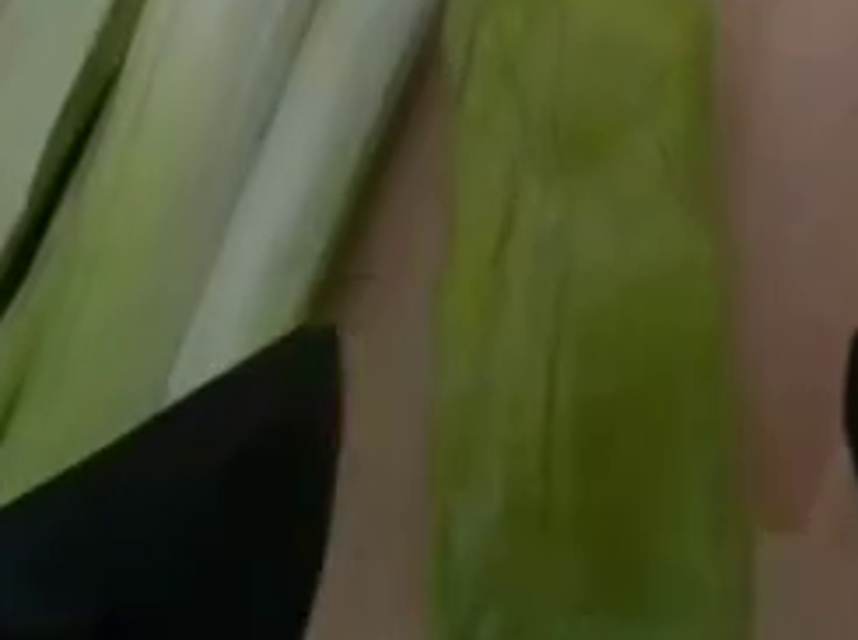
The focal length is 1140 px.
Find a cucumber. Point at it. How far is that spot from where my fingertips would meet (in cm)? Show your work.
Where the fingertips would meet: at (618, 392), depth ≈ 11.0 cm
Cucumber: at (579, 358), depth ≈ 15.1 cm
Forward = object depth - fingertip depth = 15.1 - 11.0 = 4.1 cm
Right of the fingertips ≈ -0.1 cm
Down from the fingertips ≈ 0.3 cm
Straight-line distance = √(forward² + right² + down²) = √(4.1² + (-0.1)² + 0.3²) = 4.1 cm
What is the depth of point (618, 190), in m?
0.154
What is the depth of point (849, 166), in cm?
16.7
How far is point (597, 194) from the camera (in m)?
0.154
